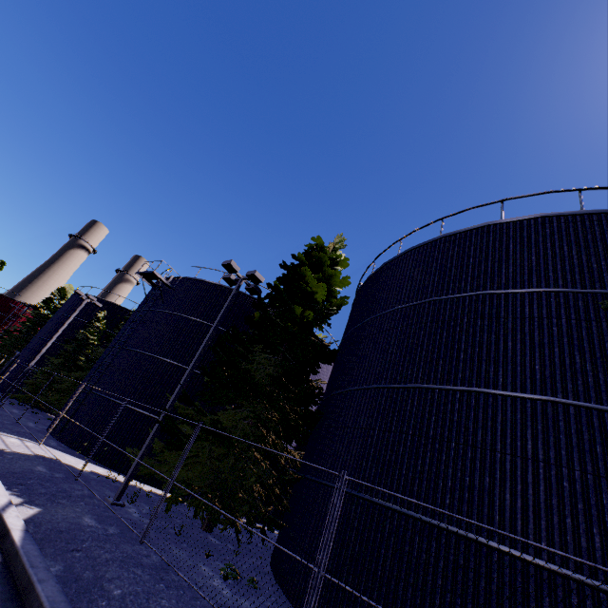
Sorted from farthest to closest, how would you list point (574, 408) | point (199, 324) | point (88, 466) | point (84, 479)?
point (199, 324) → point (88, 466) → point (84, 479) → point (574, 408)

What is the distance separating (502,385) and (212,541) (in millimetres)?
10671

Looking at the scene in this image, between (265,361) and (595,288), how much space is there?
11315 millimetres

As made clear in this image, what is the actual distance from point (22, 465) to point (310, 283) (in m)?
13.0

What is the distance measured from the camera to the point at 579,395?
661 cm

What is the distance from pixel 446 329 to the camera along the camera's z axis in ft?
30.2

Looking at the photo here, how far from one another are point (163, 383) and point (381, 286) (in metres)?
13.7

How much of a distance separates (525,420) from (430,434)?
209 centimetres

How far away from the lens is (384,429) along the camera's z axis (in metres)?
8.71

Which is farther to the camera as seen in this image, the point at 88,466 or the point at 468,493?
the point at 88,466

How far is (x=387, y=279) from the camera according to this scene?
13.1 metres

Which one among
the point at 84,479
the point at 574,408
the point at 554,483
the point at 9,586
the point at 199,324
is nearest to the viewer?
the point at 9,586

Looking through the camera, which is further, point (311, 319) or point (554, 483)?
point (311, 319)

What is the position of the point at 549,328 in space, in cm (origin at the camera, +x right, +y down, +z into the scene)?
(618, 61, 765)

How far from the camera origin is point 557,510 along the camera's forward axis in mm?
5711

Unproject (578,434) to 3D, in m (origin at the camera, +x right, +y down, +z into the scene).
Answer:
(5.63, 2.68, 6.24)

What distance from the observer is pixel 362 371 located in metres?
11.0

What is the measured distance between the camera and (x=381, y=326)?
37.8 feet

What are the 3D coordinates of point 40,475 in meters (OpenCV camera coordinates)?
(-8.76, 5.70, 10.10)

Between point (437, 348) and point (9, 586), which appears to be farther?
point (437, 348)

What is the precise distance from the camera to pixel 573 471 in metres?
5.94

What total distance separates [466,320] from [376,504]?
18.3 feet

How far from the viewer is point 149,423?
16.9 m
